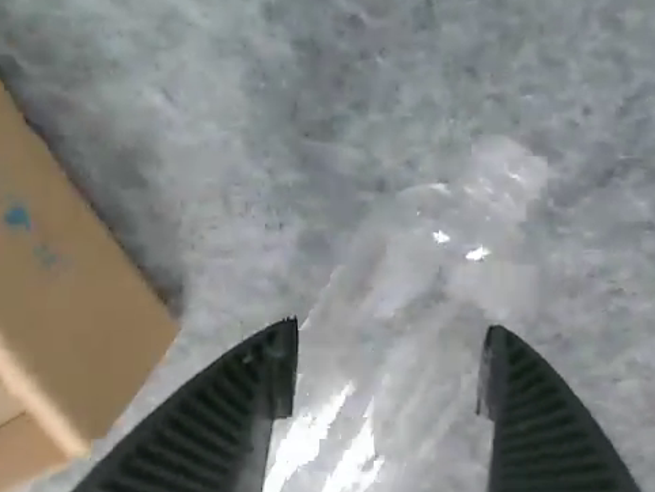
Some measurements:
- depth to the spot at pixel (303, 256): 16.3 cm
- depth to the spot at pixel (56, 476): 20.3 cm
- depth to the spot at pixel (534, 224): 15.1 cm
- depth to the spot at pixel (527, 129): 14.4 cm
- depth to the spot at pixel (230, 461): 9.7 cm
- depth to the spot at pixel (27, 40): 15.4 cm
